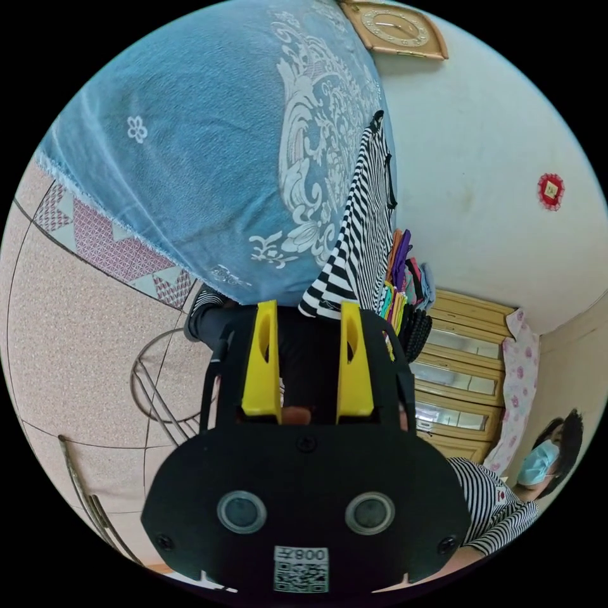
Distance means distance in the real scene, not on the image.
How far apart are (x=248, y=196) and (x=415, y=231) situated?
1950mm

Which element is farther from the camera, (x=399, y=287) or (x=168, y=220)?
(x=399, y=287)

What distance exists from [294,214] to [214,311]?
0.484 metres

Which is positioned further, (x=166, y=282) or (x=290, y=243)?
(x=166, y=282)

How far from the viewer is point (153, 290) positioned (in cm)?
57.3

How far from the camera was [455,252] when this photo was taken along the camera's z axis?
1.486m

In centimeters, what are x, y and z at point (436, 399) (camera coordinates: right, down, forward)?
(163.7, 116.2, 172.1)

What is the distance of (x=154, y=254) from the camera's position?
21.22 inches

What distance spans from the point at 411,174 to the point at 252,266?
59.46 inches

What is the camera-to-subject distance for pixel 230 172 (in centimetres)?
11.5

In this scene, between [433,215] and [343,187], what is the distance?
1605 mm

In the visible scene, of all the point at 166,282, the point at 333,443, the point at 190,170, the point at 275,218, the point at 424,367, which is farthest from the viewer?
the point at 424,367

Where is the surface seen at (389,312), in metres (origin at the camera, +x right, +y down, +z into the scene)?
(0.574, 0.030, 1.166)

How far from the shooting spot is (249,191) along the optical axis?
13.7cm

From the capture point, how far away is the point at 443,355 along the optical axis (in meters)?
1.874

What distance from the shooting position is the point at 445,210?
113.3 centimetres

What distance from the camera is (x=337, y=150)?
0.214m

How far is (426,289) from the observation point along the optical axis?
1.802m

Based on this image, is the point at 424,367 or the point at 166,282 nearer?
the point at 166,282

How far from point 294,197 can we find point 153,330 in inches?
32.29

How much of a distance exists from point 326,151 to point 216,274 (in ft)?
1.040

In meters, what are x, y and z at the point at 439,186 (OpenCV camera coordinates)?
(1.047, -0.962, 0.970)

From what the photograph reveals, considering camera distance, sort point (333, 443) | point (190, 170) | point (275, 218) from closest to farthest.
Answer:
point (333, 443) < point (190, 170) < point (275, 218)
